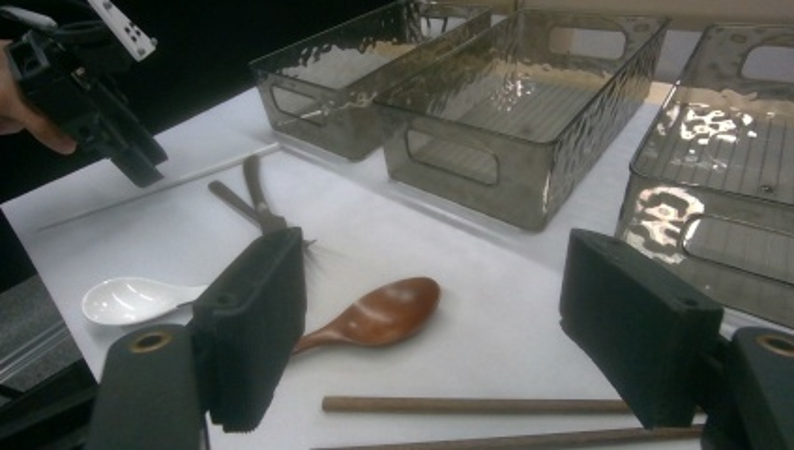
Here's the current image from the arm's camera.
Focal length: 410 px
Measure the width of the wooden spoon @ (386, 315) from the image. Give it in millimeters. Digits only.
29

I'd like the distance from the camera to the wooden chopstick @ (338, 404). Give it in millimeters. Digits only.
221

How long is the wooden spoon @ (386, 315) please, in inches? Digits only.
4

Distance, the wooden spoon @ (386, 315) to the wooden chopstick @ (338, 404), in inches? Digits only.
2

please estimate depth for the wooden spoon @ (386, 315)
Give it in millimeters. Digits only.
243

